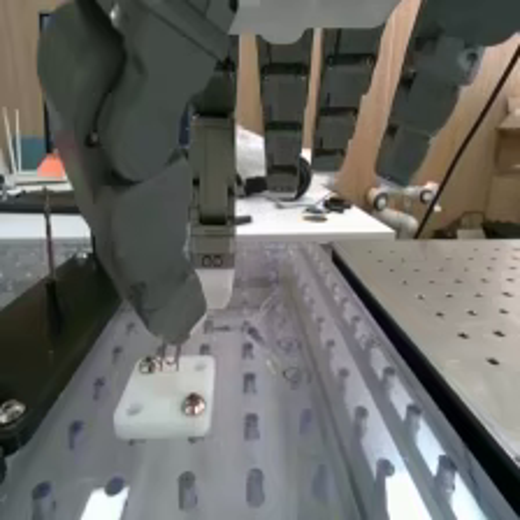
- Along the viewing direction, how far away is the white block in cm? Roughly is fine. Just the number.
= 13
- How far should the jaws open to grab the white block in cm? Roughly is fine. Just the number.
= 4
